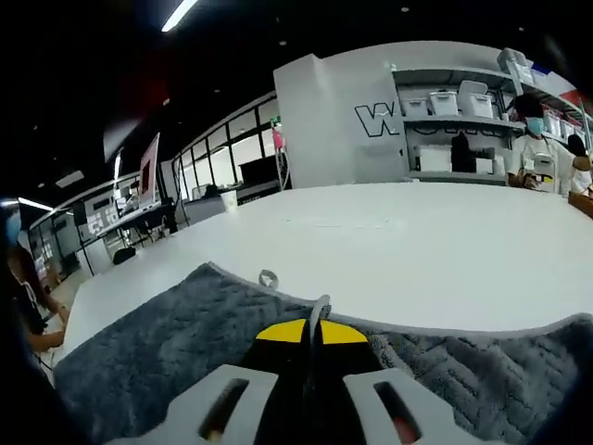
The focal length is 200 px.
Which is farther out, the surface at <235, 167> or the surface at <377, 180>?

The surface at <235, 167>.

The surface at <397, 153> — depth? [feet] No need to be exact. Say it as you would aloud.

Seven feet.

depth of the surface at <301, 144>
[feet] No need to be exact. Say it as you would aloud.

Eight feet.

Distance from the surface at <254, 311> to the surface at <235, 167>? [feet] No need to be exact. Say it as you would aloud.

Sixteen feet.

